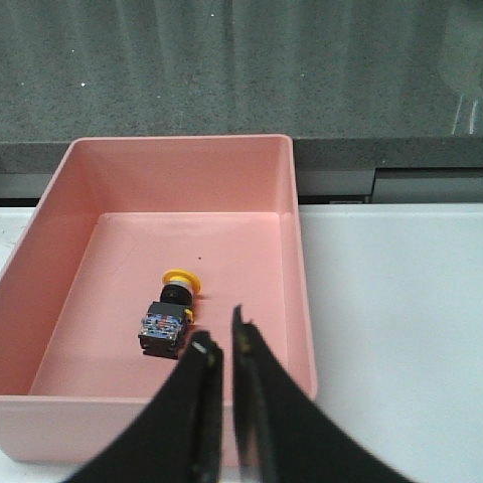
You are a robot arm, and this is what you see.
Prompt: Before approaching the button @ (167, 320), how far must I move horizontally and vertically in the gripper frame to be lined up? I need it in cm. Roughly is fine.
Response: The gripper should go 5 cm left and 16 cm down.

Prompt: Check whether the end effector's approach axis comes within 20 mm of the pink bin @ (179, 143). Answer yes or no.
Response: no

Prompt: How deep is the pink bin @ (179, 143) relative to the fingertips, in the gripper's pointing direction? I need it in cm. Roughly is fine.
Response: That'd be 44 cm.

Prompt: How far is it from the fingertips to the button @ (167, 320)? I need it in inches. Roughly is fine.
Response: 13 in, roughly.

